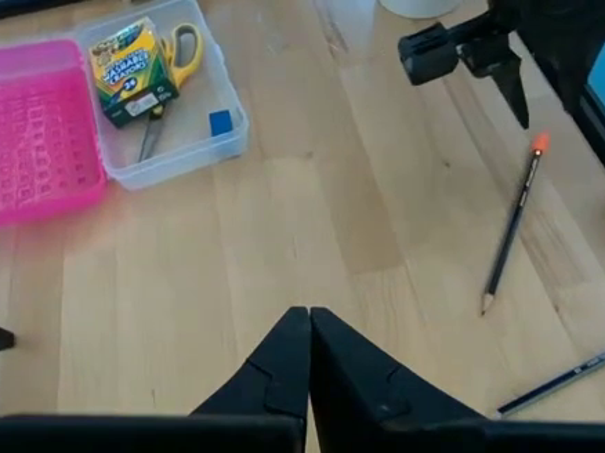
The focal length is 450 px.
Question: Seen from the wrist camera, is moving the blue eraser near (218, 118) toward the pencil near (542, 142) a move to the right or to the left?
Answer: right

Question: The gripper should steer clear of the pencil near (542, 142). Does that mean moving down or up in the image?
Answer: down

